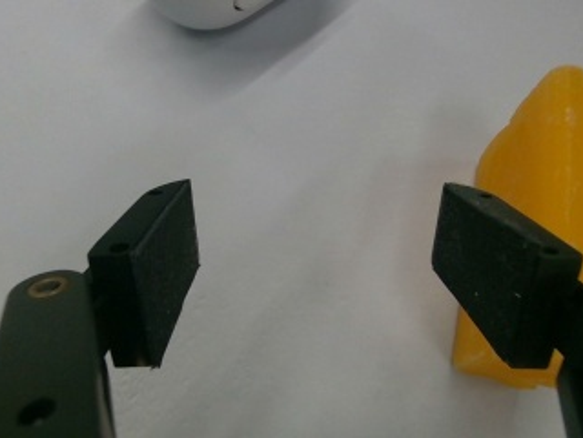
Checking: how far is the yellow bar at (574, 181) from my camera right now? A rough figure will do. From the viewpoint of this photo, the yellow bar at (574, 181) is 5 in away.
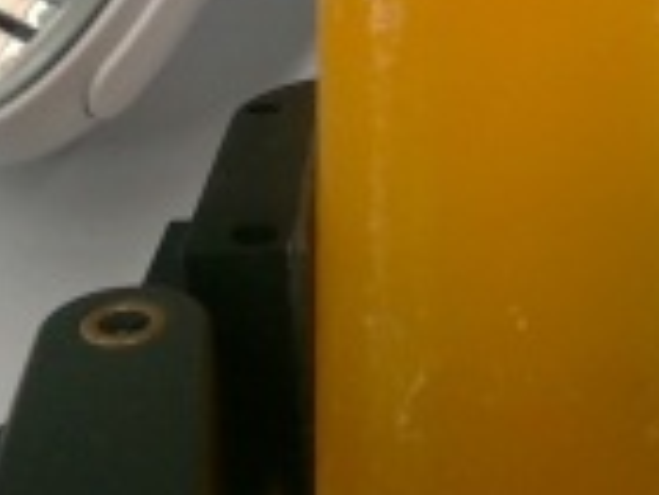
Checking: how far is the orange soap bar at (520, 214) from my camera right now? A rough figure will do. From the viewpoint of this photo, the orange soap bar at (520, 214) is 3 in away.
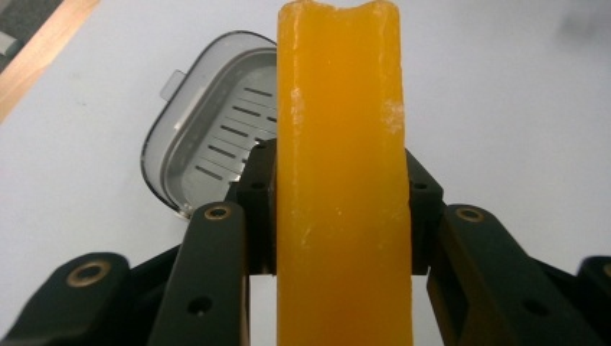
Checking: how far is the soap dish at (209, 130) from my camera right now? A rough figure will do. From the viewpoint of this photo, the soap dish at (209, 130) is 8 in away.
